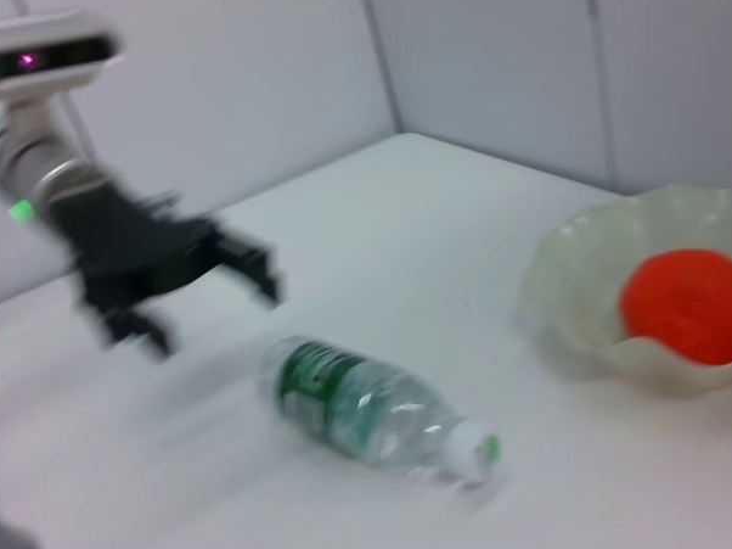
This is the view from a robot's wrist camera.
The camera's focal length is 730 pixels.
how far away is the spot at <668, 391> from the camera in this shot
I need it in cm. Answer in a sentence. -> The spot at <668, 391> lies at roughly 46.8 centimeters from the camera.
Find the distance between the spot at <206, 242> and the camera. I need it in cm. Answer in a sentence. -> The spot at <206, 242> sits 47.4 centimeters from the camera.
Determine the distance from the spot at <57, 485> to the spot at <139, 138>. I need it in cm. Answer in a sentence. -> A straight line from the spot at <57, 485> to the spot at <139, 138> would be 46.4 centimeters long.
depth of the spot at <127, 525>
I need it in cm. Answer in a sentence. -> The spot at <127, 525> appears at a camera distance of 48.4 centimeters.
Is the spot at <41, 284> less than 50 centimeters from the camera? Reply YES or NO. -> NO
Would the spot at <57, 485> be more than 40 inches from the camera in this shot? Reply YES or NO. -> NO
